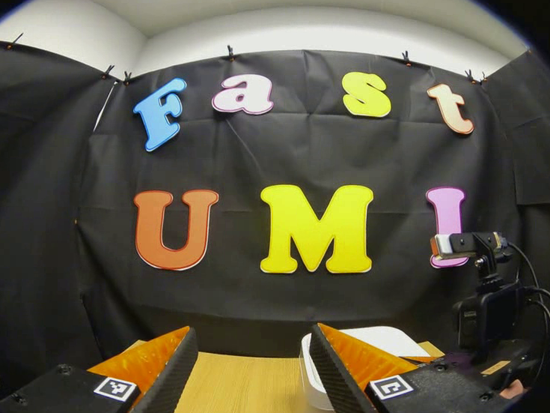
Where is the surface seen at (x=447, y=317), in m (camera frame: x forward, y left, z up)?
(0.530, -0.569, -0.381)

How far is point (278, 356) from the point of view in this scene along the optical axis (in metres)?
0.569

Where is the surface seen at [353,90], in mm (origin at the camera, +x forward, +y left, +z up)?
(753, -296, 496)

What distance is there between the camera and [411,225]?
23.95 inches

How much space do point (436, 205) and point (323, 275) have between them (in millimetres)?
424

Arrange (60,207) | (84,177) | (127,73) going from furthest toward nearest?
(127,73) → (84,177) → (60,207)

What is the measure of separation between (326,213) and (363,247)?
0.481 feet

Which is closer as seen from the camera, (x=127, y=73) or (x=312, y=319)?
(x=312, y=319)

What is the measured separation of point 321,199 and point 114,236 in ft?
2.104

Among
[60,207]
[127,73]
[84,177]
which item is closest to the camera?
[60,207]

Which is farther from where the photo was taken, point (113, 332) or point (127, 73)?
point (127, 73)

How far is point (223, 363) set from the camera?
518 mm

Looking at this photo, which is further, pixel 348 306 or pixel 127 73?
pixel 127 73

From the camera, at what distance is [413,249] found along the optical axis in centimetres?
59.0

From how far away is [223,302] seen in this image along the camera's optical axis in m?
0.589

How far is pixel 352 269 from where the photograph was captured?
596mm

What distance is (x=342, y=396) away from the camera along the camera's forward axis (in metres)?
0.066

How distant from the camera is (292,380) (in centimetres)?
45.7

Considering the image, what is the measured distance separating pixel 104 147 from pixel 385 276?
1.039 metres

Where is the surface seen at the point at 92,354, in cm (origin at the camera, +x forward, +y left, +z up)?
(46.4, 61.8, -55.3)

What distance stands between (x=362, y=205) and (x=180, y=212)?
0.524 m

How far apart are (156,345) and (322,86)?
931 millimetres

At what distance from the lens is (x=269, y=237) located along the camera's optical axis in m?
0.629
